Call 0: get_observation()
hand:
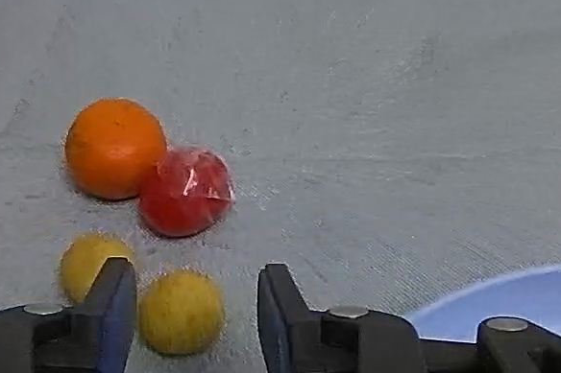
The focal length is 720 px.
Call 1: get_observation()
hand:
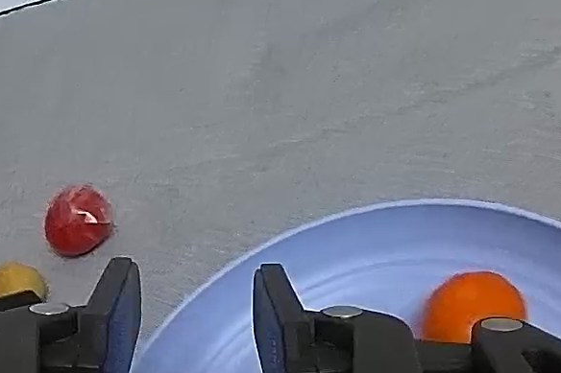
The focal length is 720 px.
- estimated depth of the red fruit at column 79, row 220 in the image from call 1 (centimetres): 32.5
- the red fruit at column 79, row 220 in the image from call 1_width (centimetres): 3.3
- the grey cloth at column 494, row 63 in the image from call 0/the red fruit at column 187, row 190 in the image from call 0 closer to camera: red fruit
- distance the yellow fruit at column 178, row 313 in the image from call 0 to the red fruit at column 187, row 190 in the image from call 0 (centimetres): 4.8
